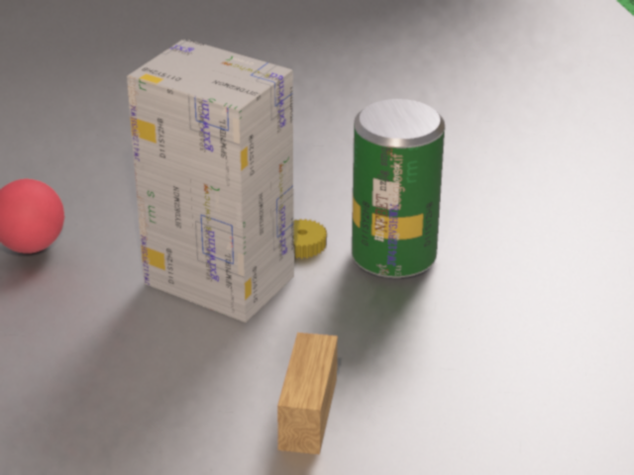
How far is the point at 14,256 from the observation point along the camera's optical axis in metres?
1.091

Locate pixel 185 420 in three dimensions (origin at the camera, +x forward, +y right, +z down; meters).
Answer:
(0.938, -0.087, 0.121)

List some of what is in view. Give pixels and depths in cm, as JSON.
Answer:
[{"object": "ball", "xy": [30, 216], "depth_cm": 106.0}, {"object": "can", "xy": [396, 187], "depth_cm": 101.8}]

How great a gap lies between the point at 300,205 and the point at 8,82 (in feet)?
1.131

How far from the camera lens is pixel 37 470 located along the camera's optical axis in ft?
2.946

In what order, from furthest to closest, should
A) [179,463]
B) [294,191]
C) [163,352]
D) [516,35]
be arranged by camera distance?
[516,35] → [294,191] → [163,352] → [179,463]

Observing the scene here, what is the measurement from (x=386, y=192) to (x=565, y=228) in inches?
7.14

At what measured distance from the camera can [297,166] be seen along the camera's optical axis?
3.943ft

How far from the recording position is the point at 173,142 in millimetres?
971

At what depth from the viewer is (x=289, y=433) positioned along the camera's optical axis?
90.4 centimetres

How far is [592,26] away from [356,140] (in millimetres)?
495

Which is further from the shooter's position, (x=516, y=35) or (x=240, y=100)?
(x=516, y=35)

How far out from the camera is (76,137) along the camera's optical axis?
1242 mm

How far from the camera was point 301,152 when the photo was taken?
4.004ft

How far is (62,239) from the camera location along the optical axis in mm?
1110

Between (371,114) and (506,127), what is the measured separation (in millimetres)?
263

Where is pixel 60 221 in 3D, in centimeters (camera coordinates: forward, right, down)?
(108.0, -19.5, -1.2)

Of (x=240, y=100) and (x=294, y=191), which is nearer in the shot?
(x=240, y=100)
